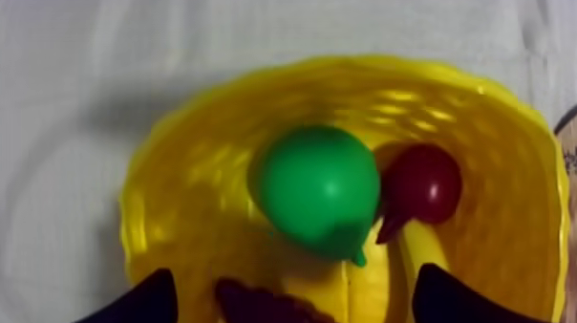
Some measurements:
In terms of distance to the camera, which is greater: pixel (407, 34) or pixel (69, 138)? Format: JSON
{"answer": "pixel (69, 138)"}
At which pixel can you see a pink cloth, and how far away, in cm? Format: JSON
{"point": null, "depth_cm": null}
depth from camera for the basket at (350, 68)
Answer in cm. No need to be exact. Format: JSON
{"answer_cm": 15}
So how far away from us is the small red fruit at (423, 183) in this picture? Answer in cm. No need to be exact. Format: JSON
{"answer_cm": 21}
